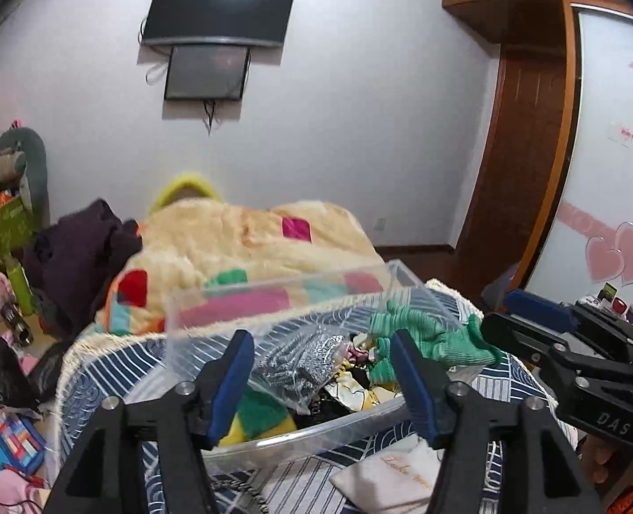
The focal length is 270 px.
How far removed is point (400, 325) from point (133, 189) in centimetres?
151.2

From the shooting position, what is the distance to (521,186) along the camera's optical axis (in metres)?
1.591

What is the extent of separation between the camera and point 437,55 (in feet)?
4.627

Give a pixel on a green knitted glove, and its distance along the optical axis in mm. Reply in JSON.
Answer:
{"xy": [434, 339], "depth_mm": 196}

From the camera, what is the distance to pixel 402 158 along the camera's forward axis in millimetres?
1745

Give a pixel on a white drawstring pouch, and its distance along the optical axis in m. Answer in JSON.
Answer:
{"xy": [394, 481], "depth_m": 0.143}

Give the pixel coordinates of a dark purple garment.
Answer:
[83,254]

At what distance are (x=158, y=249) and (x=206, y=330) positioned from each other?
42.6cm

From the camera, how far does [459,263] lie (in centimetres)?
219.1

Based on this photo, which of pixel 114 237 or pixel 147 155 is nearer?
pixel 114 237

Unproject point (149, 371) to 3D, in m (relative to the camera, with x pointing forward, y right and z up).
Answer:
(0.232, -0.179, -0.120)

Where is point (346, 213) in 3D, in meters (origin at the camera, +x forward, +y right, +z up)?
(0.925, 0.102, 0.151)

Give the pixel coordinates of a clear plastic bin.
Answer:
(278, 299)

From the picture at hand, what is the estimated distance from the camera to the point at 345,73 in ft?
4.321

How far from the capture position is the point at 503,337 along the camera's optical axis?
4.52 inches

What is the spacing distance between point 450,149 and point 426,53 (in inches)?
31.22

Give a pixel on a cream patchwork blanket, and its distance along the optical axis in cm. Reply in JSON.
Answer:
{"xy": [252, 241], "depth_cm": 67.9}

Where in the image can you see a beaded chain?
[264,509]

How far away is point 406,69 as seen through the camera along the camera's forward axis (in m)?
1.412

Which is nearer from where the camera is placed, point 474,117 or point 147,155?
point 147,155

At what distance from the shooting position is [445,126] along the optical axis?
5.677 feet

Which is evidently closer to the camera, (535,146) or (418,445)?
(418,445)

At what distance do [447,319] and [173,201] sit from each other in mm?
1445
